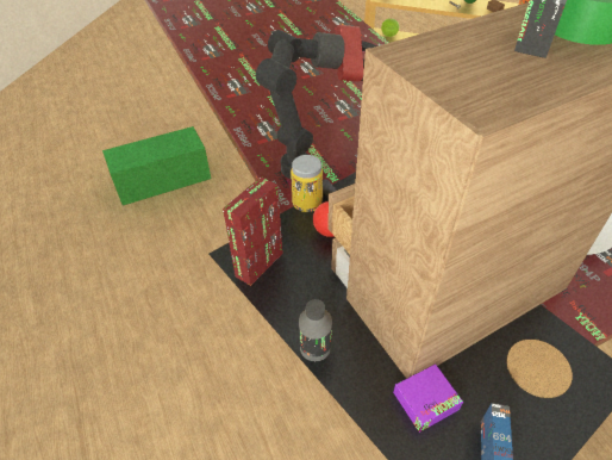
What is the distance between the camera and the box seen at x=428, y=397, in cm? Just the number.
76.5

Let me know the depth of the coaster seen at x=539, y=368. (in cm) Just the number.
82.0

What is the true 3D distance from the box seen at x=428, y=397 to the bottle seen at x=314, y=331, in cm? Just the number.
19.8

How much is the distance from pixel x=123, y=333 to pixel x=550, y=132, in cm? Just the number.
177.5

What's the camera depth reading for the bottle seen at x=314, y=331, in cm? Just the number.
78.0

How far into the scene is pixel x=123, y=333, counting from the camera, in cm? Just the number.
194.0

I'd like to know the distance between the coaster seen at x=539, y=368 and pixel x=543, y=366. (in cm) Just the number.
0.8

